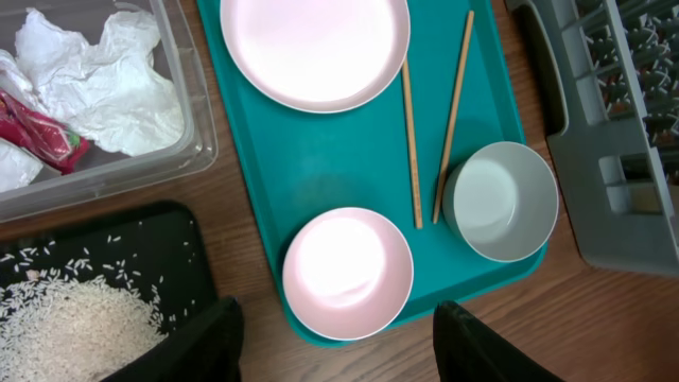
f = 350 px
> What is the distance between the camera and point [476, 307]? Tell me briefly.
About 39 cm from the camera.
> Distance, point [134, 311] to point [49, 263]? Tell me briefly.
8 cm or so.
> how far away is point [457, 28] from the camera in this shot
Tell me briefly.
I'd estimate 38 cm.
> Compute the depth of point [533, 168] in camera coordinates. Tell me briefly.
Depth: 36 cm.
